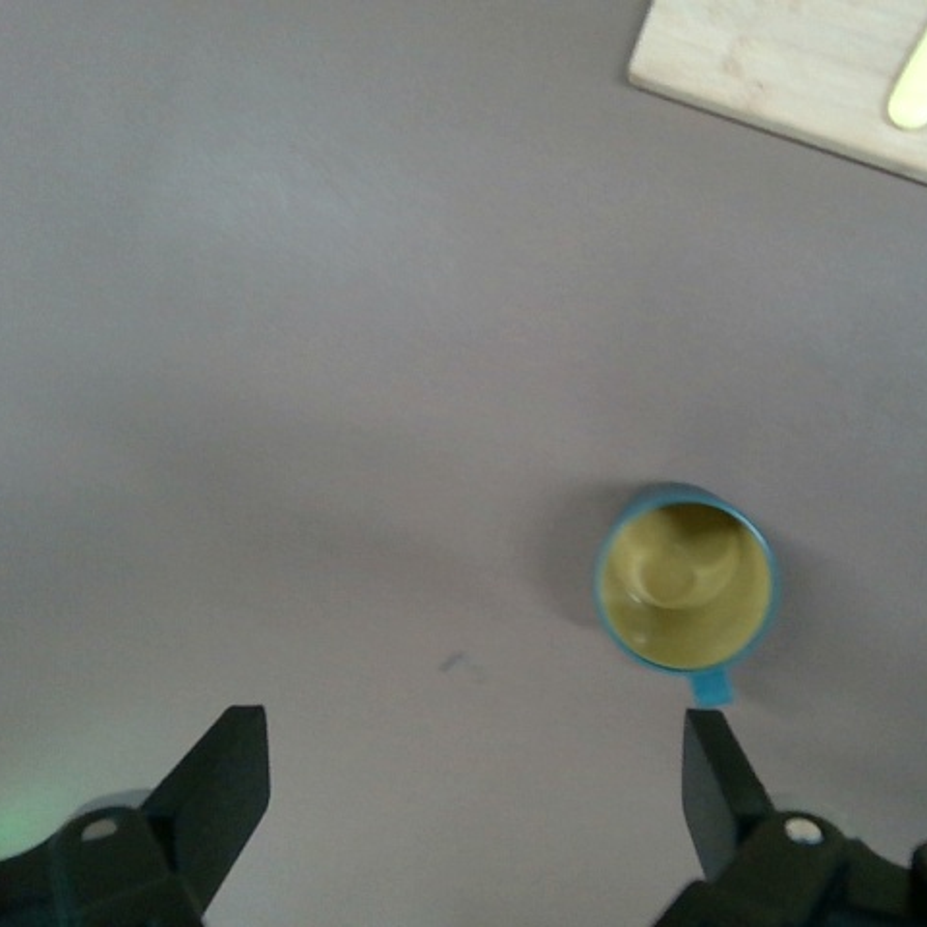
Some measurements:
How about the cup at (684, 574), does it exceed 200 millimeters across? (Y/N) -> N
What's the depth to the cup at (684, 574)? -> The cup at (684, 574) sits about 17.0 inches away.
